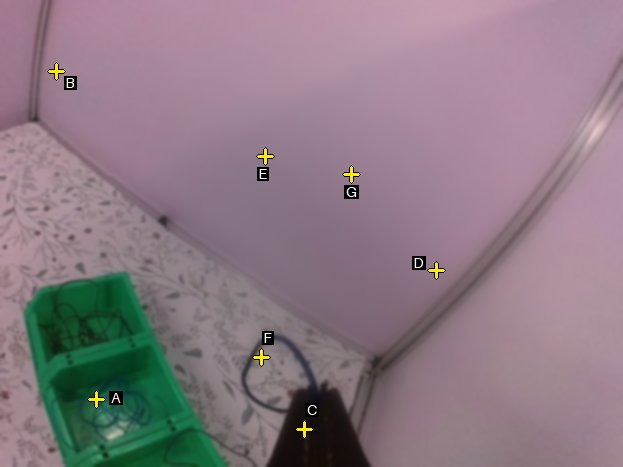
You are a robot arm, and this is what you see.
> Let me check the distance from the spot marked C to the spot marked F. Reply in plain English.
The Euclidean distance from the spot marked C to the spot marked F measures 0.506 m.
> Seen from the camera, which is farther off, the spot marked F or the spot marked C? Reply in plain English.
Ranking the spot marked F and the spot marked C by depth, the farther comes out as the spot marked F.
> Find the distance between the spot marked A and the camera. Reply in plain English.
The spot marked A is at a depth of 0.347 m.
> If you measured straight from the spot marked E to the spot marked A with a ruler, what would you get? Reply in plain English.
Going straight from the spot marked E to the spot marked A covers 0.467 m.
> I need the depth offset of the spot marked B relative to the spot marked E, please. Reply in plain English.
Seen from the camera, the spot marked B lies further off than the spot marked E by about 0.084 m.
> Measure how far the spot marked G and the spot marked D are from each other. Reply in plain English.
The real-world distance between the spot marked G and the spot marked D is approximately 0.220 m.
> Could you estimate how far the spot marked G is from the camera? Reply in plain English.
The z-distance from the camera to the spot marked G is 0.522 m.
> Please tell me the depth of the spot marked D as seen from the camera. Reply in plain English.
In this image, the depth of the spot marked D is roughly 0.543 m.
